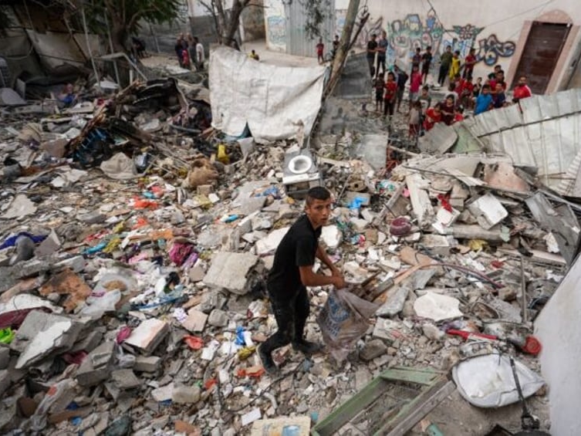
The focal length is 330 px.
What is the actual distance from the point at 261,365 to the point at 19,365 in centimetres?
208

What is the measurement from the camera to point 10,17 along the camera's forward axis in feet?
45.1

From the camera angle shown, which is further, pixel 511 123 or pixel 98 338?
pixel 511 123

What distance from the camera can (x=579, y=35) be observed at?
391 inches

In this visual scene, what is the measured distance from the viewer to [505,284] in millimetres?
3950

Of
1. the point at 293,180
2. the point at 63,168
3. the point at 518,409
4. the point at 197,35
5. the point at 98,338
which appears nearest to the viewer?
the point at 518,409

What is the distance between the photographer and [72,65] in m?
13.5

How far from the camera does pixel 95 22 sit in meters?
14.1

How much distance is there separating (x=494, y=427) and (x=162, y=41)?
974 inches

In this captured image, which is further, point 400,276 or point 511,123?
point 511,123

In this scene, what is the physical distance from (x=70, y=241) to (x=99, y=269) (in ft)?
4.16

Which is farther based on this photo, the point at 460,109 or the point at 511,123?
the point at 460,109

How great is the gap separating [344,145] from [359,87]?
8.75ft

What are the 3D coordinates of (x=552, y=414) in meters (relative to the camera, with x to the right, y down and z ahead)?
(1.88, 1.40, 2.27)

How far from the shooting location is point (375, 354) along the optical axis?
3.13 m

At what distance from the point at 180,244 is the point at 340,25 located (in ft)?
54.4

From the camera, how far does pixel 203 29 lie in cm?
2230

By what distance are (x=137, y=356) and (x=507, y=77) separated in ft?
48.0

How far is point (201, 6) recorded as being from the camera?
22097 millimetres

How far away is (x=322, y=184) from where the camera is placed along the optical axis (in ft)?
19.4

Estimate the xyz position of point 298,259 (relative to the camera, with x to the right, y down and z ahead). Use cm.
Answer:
(6, 30, 234)

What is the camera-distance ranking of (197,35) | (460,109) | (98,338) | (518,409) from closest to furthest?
1. (518,409)
2. (98,338)
3. (460,109)
4. (197,35)

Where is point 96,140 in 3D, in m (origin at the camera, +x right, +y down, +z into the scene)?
(-4.50, -1.80, 7.86)
